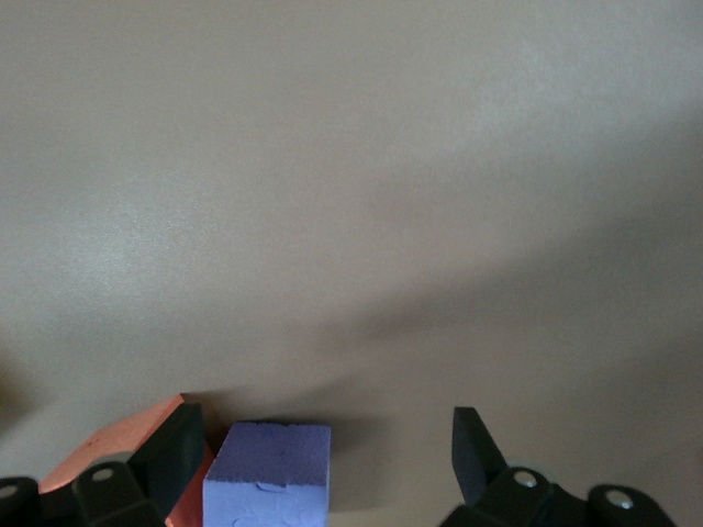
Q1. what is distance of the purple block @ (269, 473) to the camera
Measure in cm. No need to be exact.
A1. 21 cm

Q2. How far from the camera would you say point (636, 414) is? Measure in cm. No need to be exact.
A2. 26 cm

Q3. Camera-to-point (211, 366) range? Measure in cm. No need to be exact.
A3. 25 cm

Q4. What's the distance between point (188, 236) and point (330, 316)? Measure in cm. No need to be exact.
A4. 9 cm

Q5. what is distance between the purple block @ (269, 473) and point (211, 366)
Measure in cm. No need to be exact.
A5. 8 cm

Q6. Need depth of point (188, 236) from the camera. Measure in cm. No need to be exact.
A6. 24 cm

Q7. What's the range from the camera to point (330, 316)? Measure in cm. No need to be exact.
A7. 25 cm

